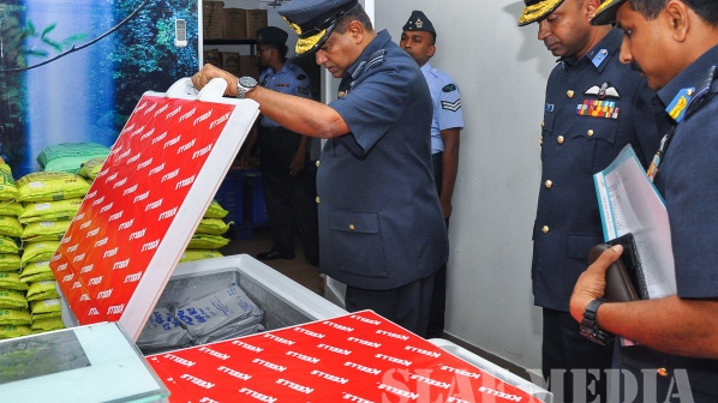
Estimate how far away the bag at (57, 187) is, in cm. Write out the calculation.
Edge pixels: (18, 188), (89, 183)
True size: about 30.3 cm
Size in the image = sqrt((89 - 18)^2 + (188 - 183)^2) = 71 px
Focal length: about 630 px
Depth = focal length * true size / size in the image = 630 * 30.3 / 71 = 268.9 cm
